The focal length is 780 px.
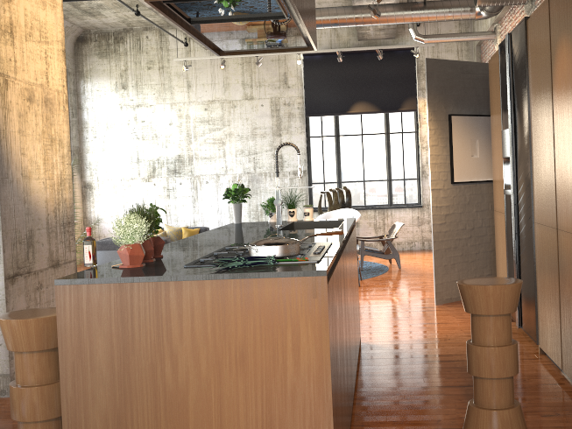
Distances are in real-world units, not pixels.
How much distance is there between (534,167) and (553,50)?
49.0 inches

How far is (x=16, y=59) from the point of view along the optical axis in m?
6.74

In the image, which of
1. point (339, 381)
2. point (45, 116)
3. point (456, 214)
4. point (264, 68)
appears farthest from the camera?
point (264, 68)

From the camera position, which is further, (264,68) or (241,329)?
(264,68)

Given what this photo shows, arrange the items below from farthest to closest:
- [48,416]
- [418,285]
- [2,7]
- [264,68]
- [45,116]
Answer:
[264,68]
[418,285]
[45,116]
[2,7]
[48,416]

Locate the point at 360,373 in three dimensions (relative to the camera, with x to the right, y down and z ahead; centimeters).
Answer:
(63, 135, 660)

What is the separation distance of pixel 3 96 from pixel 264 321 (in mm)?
4014

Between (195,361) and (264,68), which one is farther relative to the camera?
(264,68)

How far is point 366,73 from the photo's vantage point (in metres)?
17.0

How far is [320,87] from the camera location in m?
17.1

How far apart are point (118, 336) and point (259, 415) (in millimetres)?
732

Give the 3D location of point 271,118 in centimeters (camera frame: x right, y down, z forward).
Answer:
(-31, -214, 1730)

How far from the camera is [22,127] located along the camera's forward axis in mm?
6812

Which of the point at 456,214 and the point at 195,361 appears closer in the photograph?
the point at 195,361

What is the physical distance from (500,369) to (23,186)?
4291 mm

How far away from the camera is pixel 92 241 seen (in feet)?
13.5

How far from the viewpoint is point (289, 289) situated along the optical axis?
347cm

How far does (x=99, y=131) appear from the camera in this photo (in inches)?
700

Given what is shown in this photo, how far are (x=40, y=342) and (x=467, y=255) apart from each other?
684 cm

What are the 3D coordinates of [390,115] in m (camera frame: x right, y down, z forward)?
(2.31, -2.20, 17.10)

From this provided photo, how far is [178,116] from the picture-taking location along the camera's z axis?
17555 mm

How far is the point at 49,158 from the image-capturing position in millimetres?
7345

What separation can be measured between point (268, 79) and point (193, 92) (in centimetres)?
173
